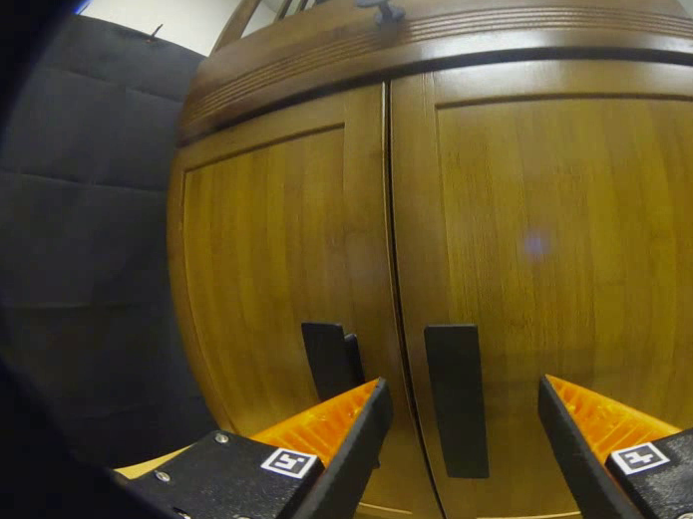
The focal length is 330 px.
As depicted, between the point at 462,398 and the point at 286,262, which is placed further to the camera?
the point at 286,262

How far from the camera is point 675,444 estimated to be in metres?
0.038

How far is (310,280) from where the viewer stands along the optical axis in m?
0.254

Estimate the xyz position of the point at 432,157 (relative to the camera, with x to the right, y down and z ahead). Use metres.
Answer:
(0.054, -0.077, 0.198)

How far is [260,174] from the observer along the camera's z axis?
27.3cm

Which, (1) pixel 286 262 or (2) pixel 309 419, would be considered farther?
(1) pixel 286 262

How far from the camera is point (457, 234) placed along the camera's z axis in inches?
7.58

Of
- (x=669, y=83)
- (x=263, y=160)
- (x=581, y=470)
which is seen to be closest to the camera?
(x=581, y=470)

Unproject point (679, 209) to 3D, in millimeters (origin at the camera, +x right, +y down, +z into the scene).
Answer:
(200, -33, 114)

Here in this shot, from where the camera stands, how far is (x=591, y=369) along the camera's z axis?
15.2 cm

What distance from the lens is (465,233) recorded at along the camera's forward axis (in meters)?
0.190

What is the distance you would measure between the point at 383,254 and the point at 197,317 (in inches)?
9.42

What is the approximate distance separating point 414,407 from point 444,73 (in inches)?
11.39

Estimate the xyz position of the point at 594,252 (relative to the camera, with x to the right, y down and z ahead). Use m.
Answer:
(0.146, -0.003, 0.149)

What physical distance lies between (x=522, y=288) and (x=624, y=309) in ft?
0.232

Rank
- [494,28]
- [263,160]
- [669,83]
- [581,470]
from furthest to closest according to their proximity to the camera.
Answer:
[263,160], [494,28], [669,83], [581,470]

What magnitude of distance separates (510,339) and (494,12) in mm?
291

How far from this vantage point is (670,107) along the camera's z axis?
0.106 metres

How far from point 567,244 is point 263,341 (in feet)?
0.873

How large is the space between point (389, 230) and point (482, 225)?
0.209 feet

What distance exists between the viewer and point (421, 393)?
215 mm

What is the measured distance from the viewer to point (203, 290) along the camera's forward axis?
1.046ft

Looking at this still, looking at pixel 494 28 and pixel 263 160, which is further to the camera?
pixel 263 160
